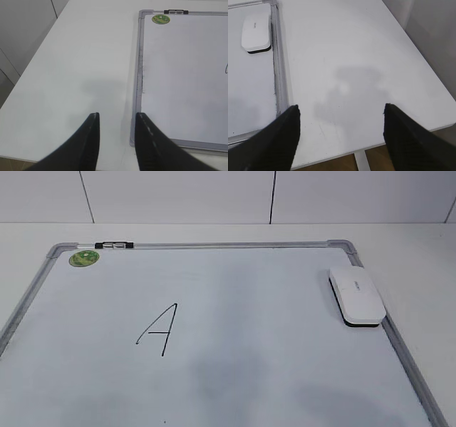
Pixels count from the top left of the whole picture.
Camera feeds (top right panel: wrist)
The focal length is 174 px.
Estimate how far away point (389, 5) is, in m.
0.666
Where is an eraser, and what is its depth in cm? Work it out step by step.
Pixel: (255, 31)
Edge pixels: (242, 32), (270, 32)
Size in the image = 270 − 242 = 28 px
Actual size ≈ 6.6 cm
Depth = focal length × actual size / size in the image = 174 × 6.6 / 28 = 41.0 cm
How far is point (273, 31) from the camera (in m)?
0.461
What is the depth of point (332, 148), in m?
0.293
